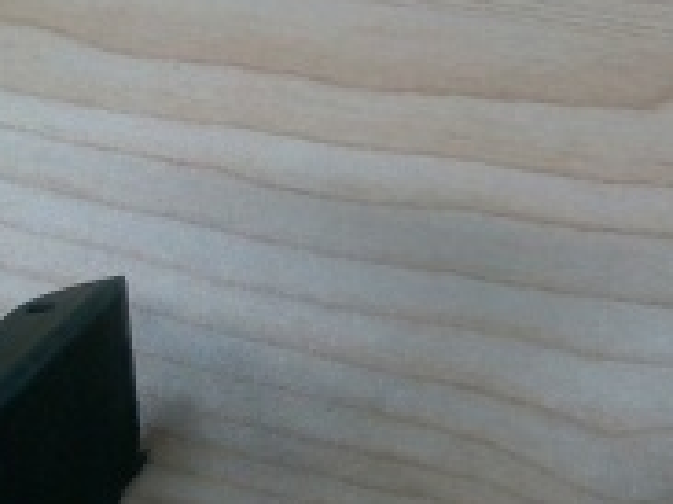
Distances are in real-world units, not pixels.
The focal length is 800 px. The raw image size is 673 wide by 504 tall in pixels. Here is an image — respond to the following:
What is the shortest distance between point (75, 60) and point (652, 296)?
9.8 centimetres

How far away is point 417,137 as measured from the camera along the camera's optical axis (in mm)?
124

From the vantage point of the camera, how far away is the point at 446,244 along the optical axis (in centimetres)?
11.4

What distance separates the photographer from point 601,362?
10.4 cm

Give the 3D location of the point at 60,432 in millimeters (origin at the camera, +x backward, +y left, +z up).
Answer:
(-74, 25, -17)

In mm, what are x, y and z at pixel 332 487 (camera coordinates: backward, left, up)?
(-98, 0, -29)

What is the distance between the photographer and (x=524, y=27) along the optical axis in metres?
0.13

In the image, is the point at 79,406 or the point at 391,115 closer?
the point at 79,406

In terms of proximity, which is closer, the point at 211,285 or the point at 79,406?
the point at 79,406

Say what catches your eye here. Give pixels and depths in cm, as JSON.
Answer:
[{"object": "counter", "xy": [432, 90], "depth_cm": 12.8}]

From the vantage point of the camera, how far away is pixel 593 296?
108mm

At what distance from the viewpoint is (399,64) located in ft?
0.43

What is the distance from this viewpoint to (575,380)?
10.2 cm

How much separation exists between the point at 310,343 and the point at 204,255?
0.02 meters

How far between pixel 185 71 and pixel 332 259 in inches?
1.69

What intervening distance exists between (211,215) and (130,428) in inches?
1.39

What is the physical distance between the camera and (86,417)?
7.9 centimetres

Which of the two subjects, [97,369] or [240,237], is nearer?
[97,369]
